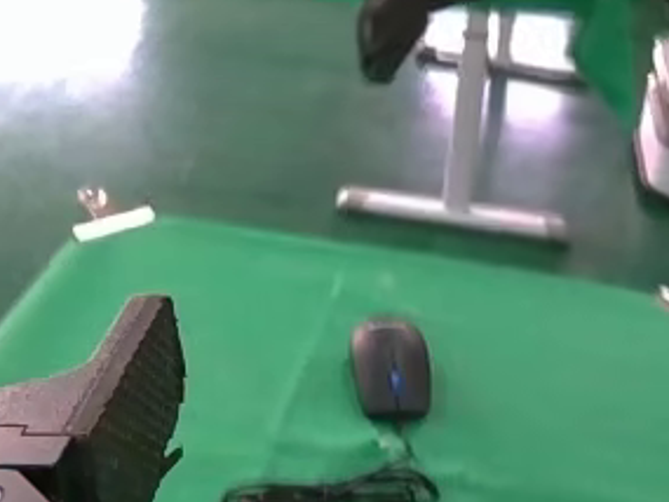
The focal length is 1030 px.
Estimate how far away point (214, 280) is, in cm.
64.8
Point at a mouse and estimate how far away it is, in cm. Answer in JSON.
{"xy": [390, 348], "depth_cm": 57.9}
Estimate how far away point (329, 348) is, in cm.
60.6
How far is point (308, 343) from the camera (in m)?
0.61
